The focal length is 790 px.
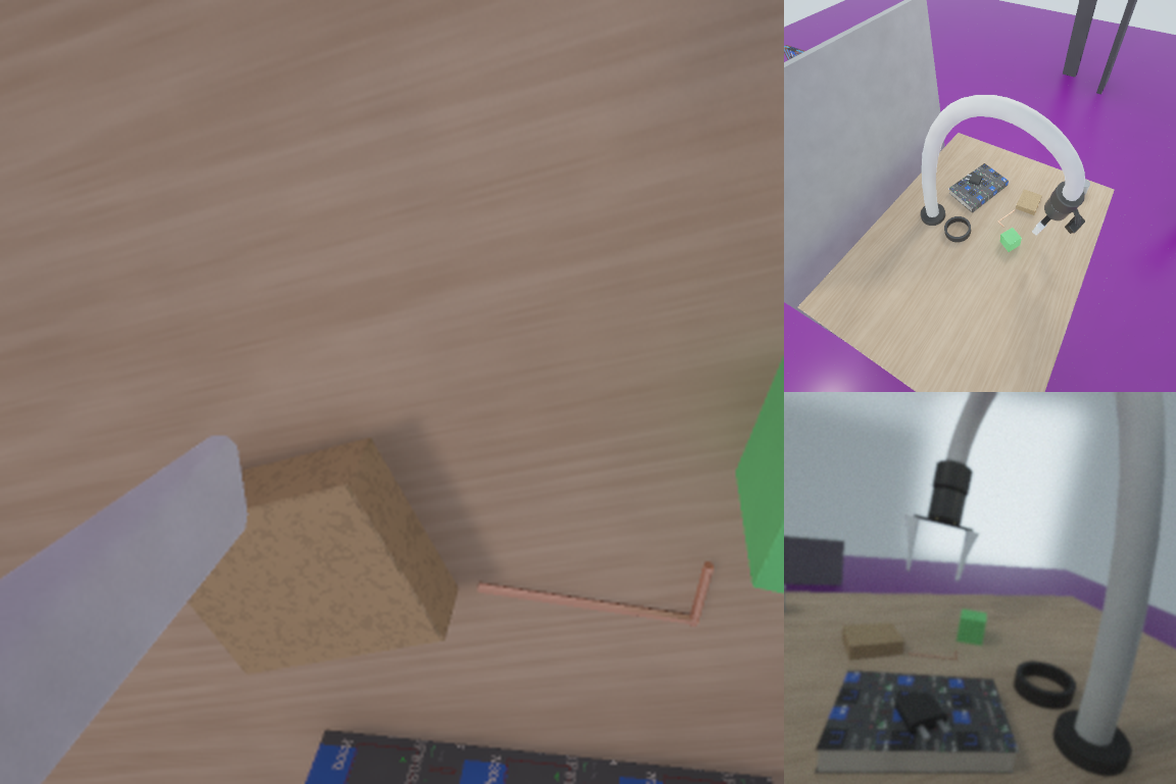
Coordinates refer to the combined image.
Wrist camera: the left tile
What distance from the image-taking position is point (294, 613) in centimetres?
29.4

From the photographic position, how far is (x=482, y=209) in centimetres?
21.6

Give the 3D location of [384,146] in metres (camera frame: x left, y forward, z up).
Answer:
(0.001, 0.215, 0.066)

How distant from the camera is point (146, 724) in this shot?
406mm

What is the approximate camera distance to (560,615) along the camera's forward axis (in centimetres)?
29.8

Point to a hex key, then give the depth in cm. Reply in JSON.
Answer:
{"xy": [611, 605], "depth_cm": 28.5}

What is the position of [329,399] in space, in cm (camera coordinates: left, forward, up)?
(1.8, 26.9, -0.2)

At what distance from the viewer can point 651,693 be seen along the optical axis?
0.310 m

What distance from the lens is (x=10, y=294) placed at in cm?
27.9

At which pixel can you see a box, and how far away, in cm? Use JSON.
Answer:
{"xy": [325, 564], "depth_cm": 27.6}

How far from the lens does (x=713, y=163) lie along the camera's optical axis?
19.1 centimetres

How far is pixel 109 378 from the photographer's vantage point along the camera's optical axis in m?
0.289
